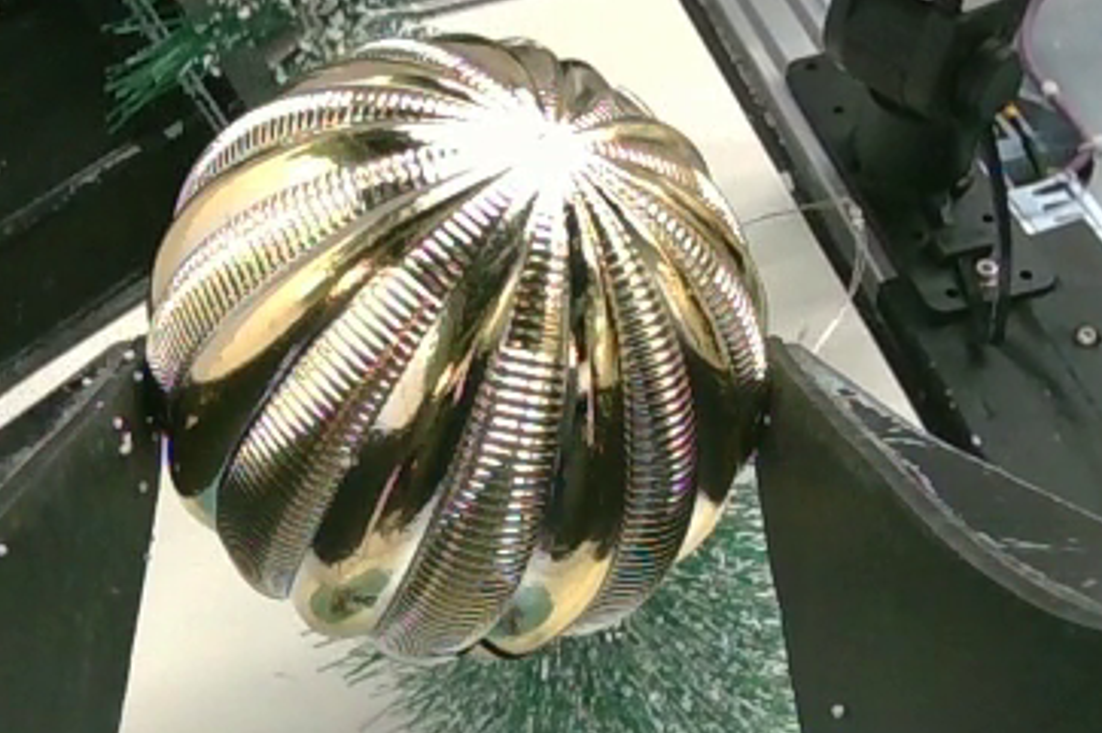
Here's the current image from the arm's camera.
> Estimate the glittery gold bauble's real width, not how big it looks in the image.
7.0cm
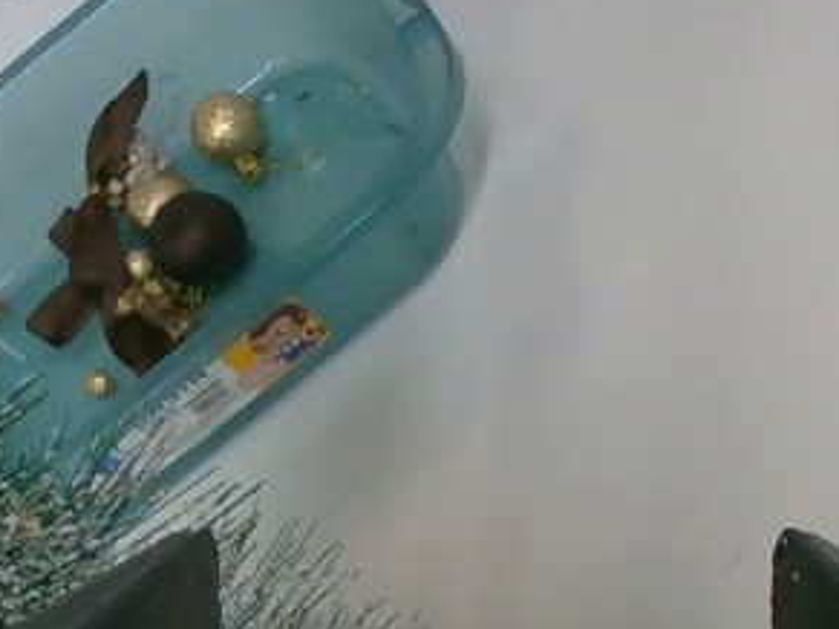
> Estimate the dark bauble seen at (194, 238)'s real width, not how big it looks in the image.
4.8cm
